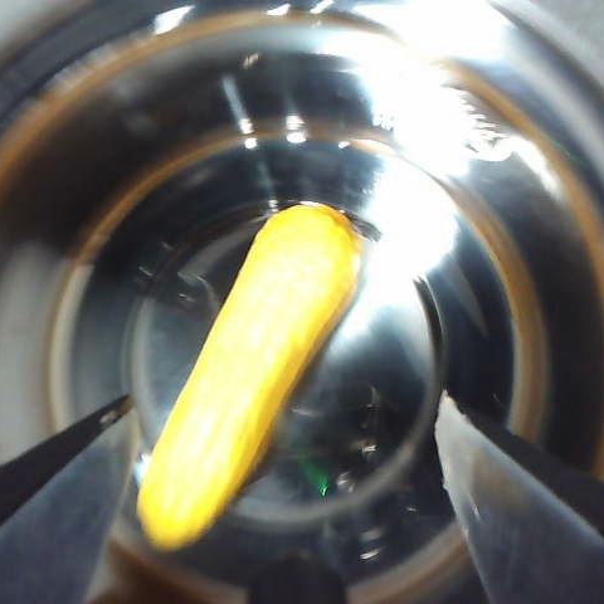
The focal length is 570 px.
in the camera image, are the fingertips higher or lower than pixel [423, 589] higher
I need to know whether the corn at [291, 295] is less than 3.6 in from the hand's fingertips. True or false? true
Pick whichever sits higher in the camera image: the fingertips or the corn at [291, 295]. the corn at [291, 295]
